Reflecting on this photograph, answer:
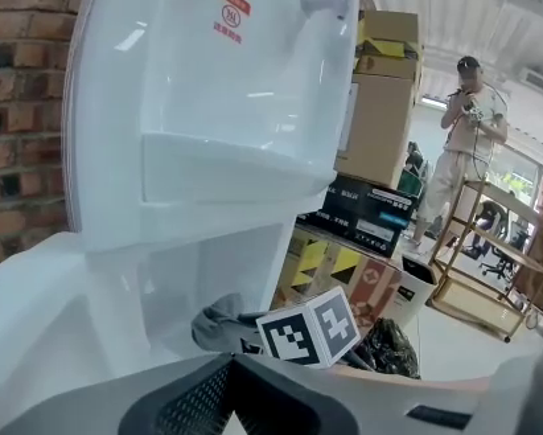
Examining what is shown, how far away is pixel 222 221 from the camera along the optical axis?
4.92 inches

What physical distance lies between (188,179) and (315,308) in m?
0.169

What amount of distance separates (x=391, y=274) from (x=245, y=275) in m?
0.323

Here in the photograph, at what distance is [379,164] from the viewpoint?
39.6 cm

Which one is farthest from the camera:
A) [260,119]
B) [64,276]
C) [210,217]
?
[260,119]

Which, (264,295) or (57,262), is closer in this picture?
(57,262)

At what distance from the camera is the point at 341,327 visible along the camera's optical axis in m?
0.199

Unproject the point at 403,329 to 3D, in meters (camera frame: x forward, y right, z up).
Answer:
(0.629, 0.515, -0.398)

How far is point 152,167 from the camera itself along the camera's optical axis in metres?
0.080

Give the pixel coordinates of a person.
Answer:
[468,139]

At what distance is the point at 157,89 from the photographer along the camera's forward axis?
9.4 centimetres

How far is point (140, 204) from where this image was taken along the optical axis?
0.080m

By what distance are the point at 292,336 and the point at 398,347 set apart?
1.628 ft

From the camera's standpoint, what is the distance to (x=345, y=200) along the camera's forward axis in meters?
0.498

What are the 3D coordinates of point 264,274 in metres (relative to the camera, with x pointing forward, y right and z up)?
(0.339, -0.010, -0.099)

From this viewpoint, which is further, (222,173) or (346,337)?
(346,337)

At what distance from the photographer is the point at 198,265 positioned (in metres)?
0.384

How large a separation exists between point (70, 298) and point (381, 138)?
49.4cm
